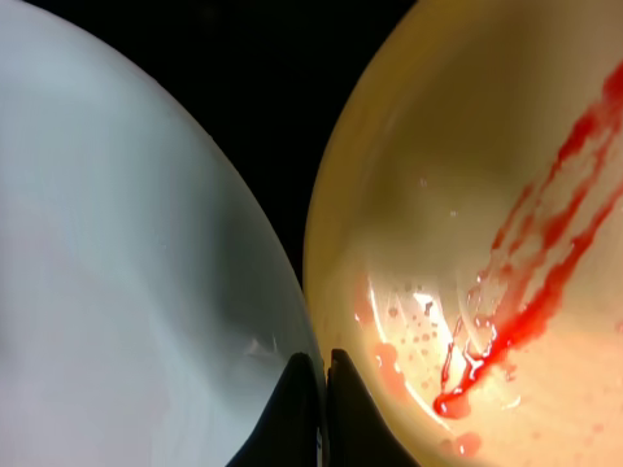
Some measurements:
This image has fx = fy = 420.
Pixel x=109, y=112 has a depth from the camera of 10 cm.
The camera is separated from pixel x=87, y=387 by 11 cm.
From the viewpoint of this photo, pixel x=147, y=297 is 11 cm away.
